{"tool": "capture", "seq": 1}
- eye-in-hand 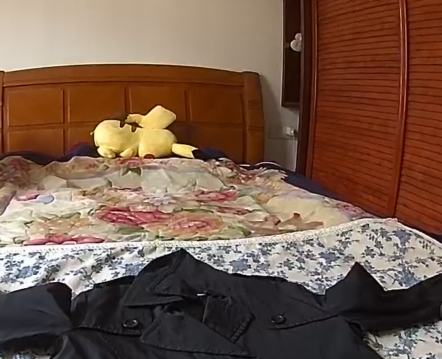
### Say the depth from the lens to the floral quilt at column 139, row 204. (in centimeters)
138.3

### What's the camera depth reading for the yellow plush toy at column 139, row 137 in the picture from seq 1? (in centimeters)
192.2

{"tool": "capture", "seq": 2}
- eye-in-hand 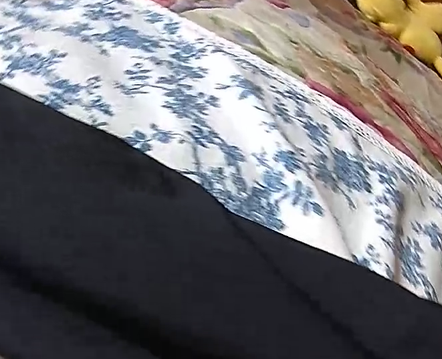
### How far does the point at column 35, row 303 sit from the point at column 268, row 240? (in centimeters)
9.5

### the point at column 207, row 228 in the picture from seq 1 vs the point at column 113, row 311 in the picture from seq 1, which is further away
point at column 207, row 228 in the picture from seq 1

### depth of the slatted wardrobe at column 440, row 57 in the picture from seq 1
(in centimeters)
113.3

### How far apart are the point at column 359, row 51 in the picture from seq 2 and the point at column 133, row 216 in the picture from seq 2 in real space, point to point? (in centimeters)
104.8

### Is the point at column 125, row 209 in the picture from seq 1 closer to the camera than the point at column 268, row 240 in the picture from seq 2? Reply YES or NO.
NO.

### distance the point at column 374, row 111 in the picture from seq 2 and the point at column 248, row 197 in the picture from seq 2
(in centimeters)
44.1

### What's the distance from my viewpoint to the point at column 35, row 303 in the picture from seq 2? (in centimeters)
10.7

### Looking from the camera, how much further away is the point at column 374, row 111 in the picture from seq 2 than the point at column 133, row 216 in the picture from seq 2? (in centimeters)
44.7

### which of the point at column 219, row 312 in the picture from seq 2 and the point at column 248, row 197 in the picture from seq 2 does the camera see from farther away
point at column 248, row 197 in the picture from seq 2

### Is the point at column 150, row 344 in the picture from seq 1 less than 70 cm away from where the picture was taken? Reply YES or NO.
YES.

